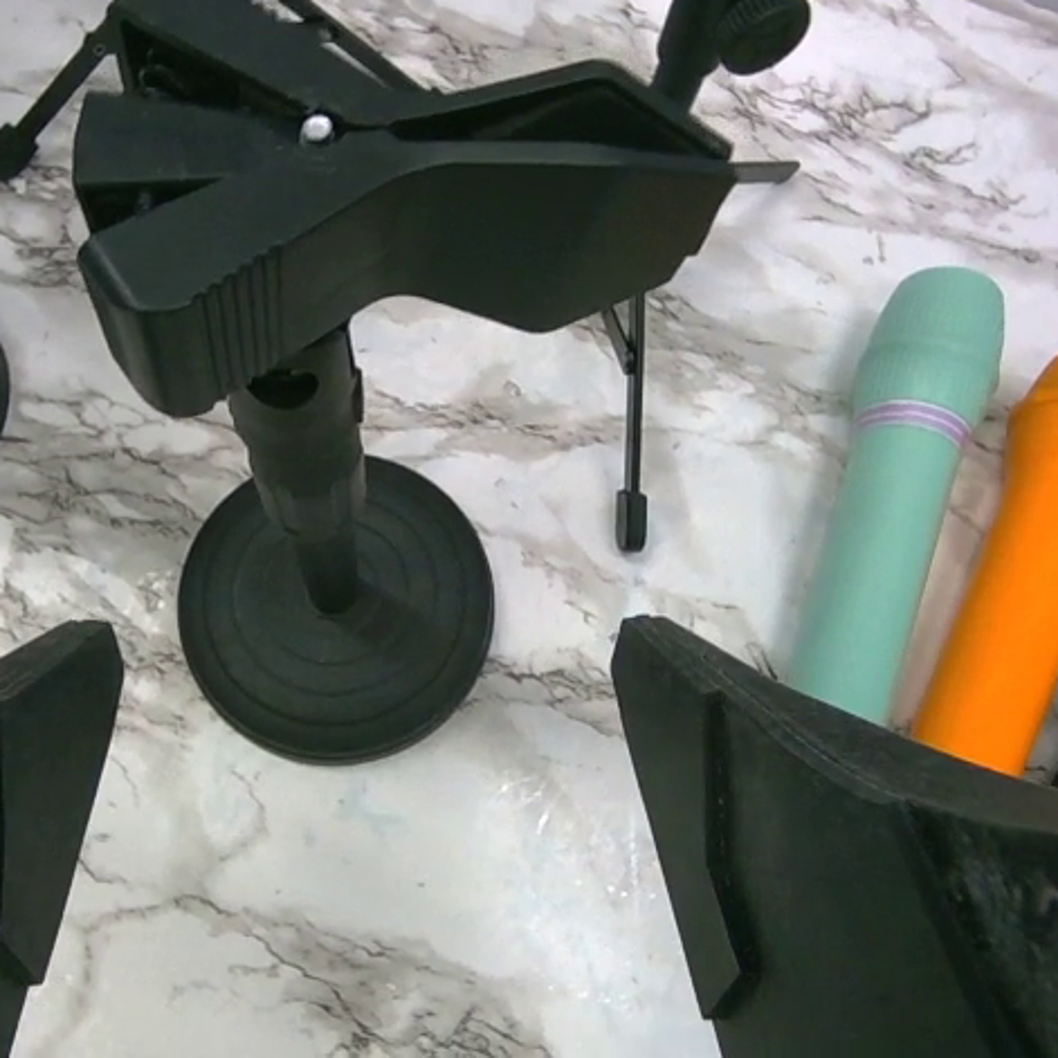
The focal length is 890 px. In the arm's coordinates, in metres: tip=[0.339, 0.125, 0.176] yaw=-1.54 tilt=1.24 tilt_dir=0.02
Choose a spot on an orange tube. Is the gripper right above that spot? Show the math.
Orange tube: pixel (1047, 546)
Where the gripper would land: (374, 747)
Gap right in the image ≈ 0.226 m
Gap up in the image ≈ 0.059 m
Image right, in the arm's axes = (cos(yaw), sin(yaw)) = (cos(-1.54), sin(-1.54)) = (0.031, -1.000)
Image up, in the arm's axes = (-sin(yaw), cos(yaw)) = (1.000, 0.031)
Move = gap right × image right + gap up × image up = 0.226 × (0.031, -1.000) + 0.059 × (1.000, 0.031) = (0.066, -0.224) m
Goal = tip + move = (0.339, 0.125) + (0.066, -0.224) = (0.405, -0.099) m
Distance to move = √(0.066² + (-0.224)²) = 0.234 m
Lined up (within 0.02 m)? 0.234 ≥ 0.02, so no
